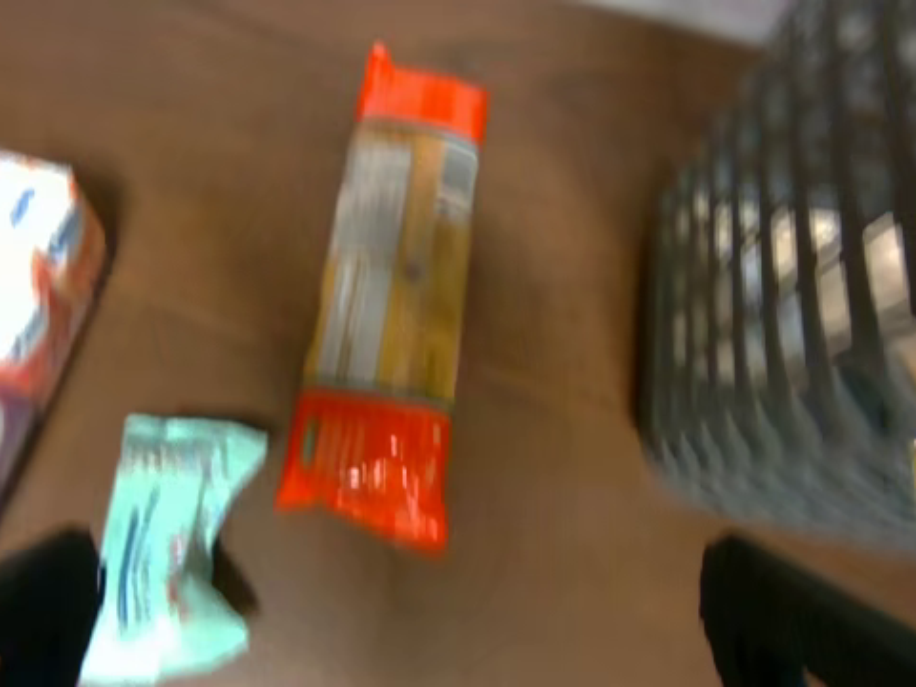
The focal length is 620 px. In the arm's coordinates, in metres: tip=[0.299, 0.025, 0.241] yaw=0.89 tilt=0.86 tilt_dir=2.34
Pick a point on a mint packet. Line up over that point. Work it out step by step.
Mint packet: at (168, 630)
Where the gripper would land: (330, 589)
Offset right in the image ≈ -0.072 m
Offset up in the image ≈ -0.018 m
Image right, in the arm's axes = (cos(yaw), sin(yaw)) = (cos(0.89), sin(0.89)) = (0.629, 0.777)
Image up, in the arm's axes = (-sin(yaw), cos(yaw)) = (-0.777, 0.629)
Move = offset right × image right + offset up × image up = -0.072 × (0.629, 0.777) + (-0.018) × (-0.777, 0.629) = (-0.031, -0.067) m
Goal = tip + move = (0.299, 0.025) + (-0.031, -0.067) = (0.268, -0.042) m
Distance to move = √((-0.031)² + (-0.067)²) = 0.074 m
Lined up already (within 0.02 m)? 0.074 ≥ 0.02, so no
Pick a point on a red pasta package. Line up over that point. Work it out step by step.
Red pasta package: at (376, 401)
Where the gripper would land: (330, 589)
Offset right in the image ≈ 0.019 m
Offset up in the image ≈ 0.094 m
Image right, in the arm's axes = (cos(yaw), sin(yaw)) = (cos(0.89), sin(0.89)) = (0.629, 0.777)
Image up, in the arm's axes = (-sin(yaw), cos(yaw)) = (-0.777, 0.629)
Move = offset right × image right + offset up × image up = 0.019 × (0.629, 0.777) + 0.094 × (-0.777, 0.629) = (-0.061, 0.074) m
Goal = tip + move = (0.299, 0.025) + (-0.061, 0.074) = (0.238, 0.099) m
Distance to move = √((-0.061)² + 0.074²) = 0.096 m
Lined up already (within 0.02 m)? 0.096 ≥ 0.02, so no
